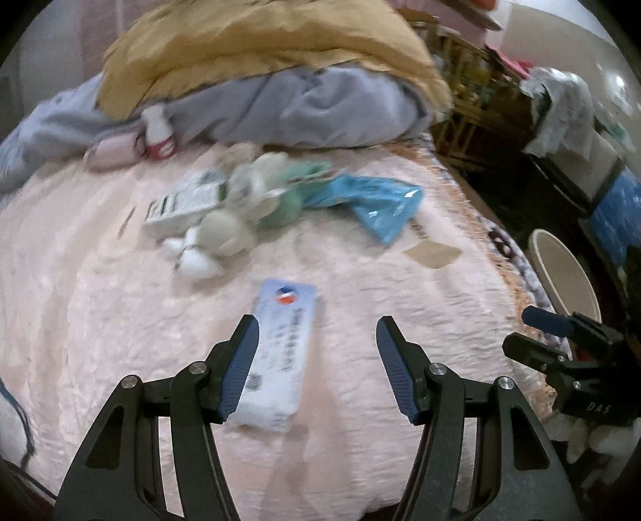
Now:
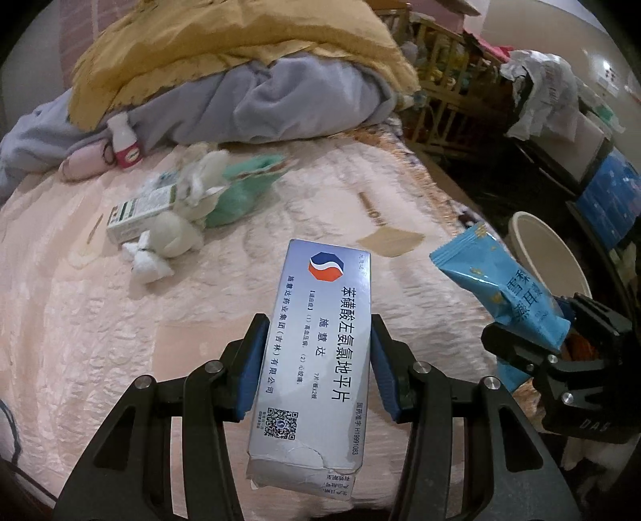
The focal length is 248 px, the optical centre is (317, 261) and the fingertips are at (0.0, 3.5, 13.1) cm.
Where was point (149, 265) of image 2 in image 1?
[199, 264]
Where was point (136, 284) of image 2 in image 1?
[182, 282]
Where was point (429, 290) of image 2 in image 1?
[468, 300]
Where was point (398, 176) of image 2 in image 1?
[435, 191]
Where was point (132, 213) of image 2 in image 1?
[174, 208]
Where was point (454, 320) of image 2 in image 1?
[489, 327]
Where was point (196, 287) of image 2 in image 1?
[248, 288]
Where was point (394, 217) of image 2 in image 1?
[434, 231]
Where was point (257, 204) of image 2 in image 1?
[305, 209]
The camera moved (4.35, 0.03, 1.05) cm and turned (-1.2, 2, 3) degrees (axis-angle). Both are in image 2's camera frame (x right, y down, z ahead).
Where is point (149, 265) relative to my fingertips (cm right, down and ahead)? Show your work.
In image 1: (199, 264)
Lens distortion: too large to triangulate
Estimated depth ≈ 19.3 cm
Right of the camera ≈ -15.7 cm
Down from the camera ≈ 0.4 cm
Offset = (right, down, depth) − fingertips = (-15.7, 0.4, 19.3) − (0.0, 3.5, 13.1) = (-15.7, -3.1, 6.2) cm
Between the fingers? no
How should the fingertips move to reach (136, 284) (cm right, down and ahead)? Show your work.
In image 1: (182, 282)
Lens distortion: too large to triangulate
Estimated depth ≈ 20.4 cm
Right of the camera ≈ -18.6 cm
Down from the camera ≈ 2.4 cm
Offset = (right, down, depth) − fingertips = (-18.6, 2.4, 20.4) − (0.0, 3.5, 13.1) = (-18.6, -1.1, 7.3) cm
Between the fingers? no
